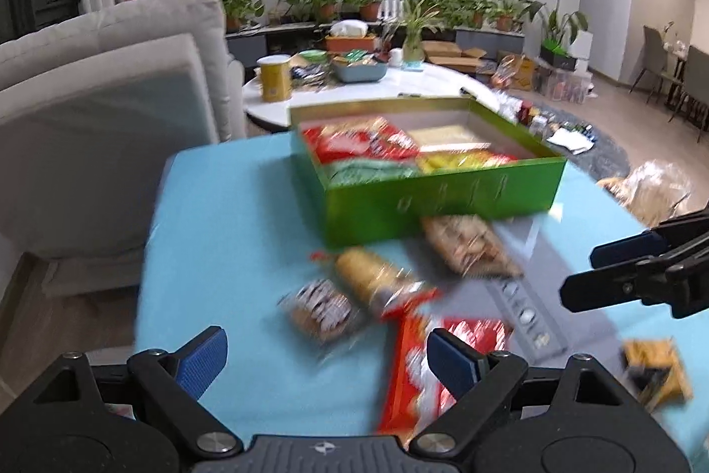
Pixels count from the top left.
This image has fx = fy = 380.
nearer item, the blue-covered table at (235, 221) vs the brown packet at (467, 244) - the brown packet
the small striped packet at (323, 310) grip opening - 1.9 in
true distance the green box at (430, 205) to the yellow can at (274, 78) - 28.1 in
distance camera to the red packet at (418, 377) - 8.4 in
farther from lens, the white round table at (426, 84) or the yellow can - the white round table
